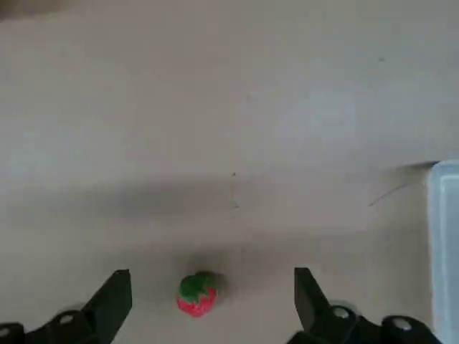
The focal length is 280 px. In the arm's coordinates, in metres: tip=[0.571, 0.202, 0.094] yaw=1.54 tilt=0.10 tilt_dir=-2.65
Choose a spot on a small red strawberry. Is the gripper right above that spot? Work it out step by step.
Small red strawberry: at (196, 297)
Where the gripper would land: (226, 232)
Error right in the image: about -0.023 m
Error up in the image: about -0.048 m
Image right, in the arm's axes = (cos(yaw), sin(yaw)) = (cos(1.54), sin(1.54)) = (0.031, 1.000)
Image up, in the arm's axes = (-sin(yaw), cos(yaw)) = (-1.000, 0.031)
Move = error right * image right + error up * image up = -0.023 * (0.031, 1.000) + (-0.048) * (-1.000, 0.031) = (0.047, -0.024) m
Target = tip + move = (0.571, 0.202) + (0.047, -0.024) = (0.618, 0.178) m
Distance to move = sqrt(0.047^2 + (-0.024)^2) = 0.053 m
Lined up (within 0.02 m)? 0.053 >= 0.02, so no
